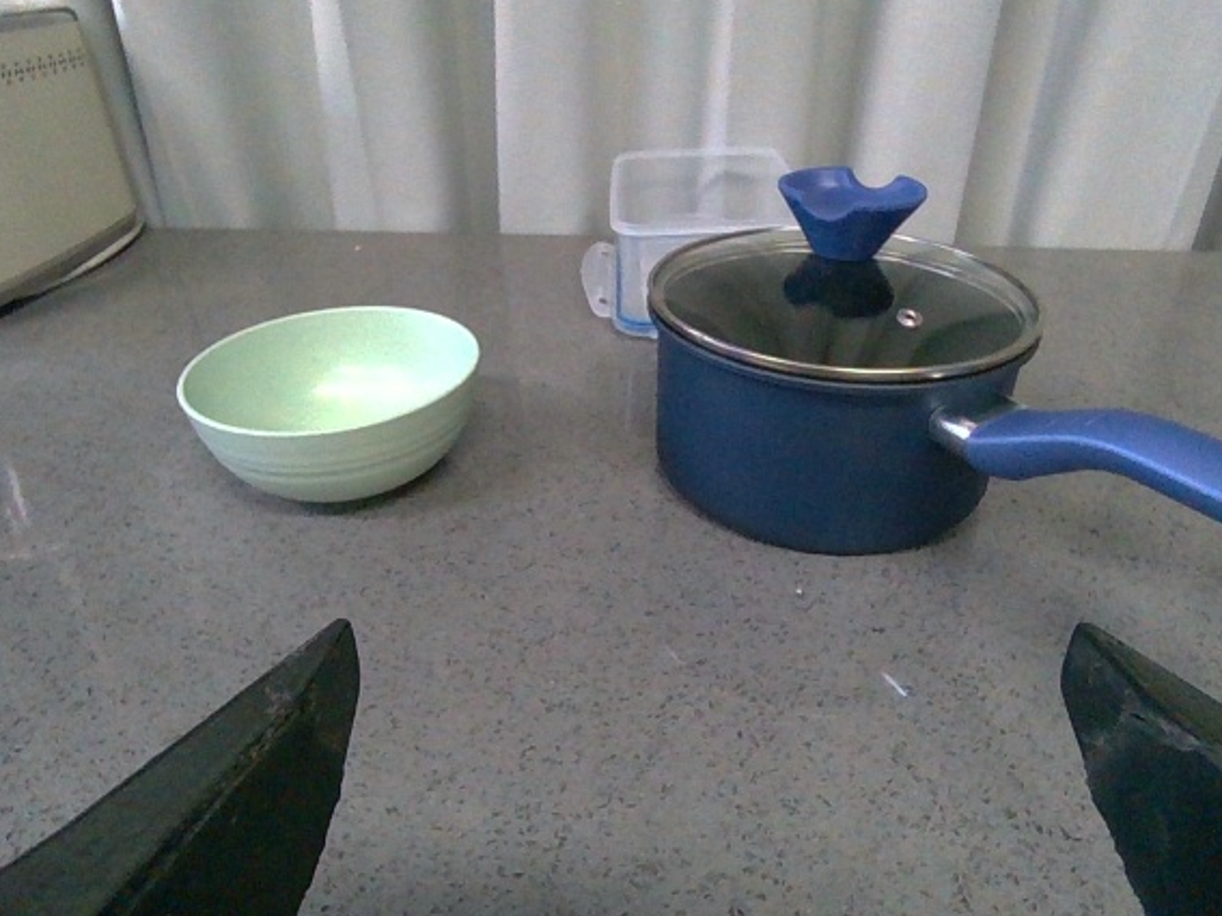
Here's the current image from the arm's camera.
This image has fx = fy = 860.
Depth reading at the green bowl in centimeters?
About 45 cm
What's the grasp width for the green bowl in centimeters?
About 12 cm
